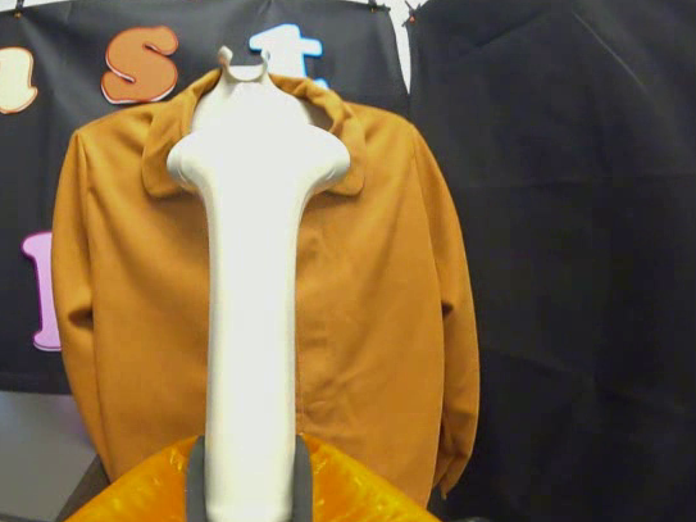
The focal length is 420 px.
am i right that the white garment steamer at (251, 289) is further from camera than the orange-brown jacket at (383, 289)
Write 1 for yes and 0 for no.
0
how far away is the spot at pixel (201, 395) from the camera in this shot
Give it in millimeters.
It's about 366 mm away.
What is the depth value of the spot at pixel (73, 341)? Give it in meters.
0.328 m.
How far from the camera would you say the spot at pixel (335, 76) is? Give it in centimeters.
About 103.8 cm from the camera.
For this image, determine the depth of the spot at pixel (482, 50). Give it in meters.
Roughly 0.870 m from the viewpoint.
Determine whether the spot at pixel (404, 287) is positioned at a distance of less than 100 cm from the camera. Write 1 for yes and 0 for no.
1
